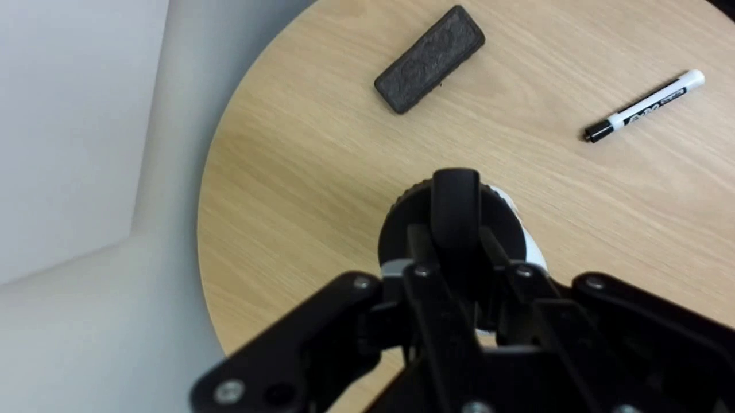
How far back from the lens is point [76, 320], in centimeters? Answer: 47.2
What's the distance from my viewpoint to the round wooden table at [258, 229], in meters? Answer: 0.578
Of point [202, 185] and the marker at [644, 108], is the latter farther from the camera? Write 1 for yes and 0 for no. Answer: 0
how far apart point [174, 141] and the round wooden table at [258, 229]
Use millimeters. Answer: 154
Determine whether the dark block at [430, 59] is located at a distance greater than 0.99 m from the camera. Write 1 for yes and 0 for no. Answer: 0
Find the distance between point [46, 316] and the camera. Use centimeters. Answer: 43.4
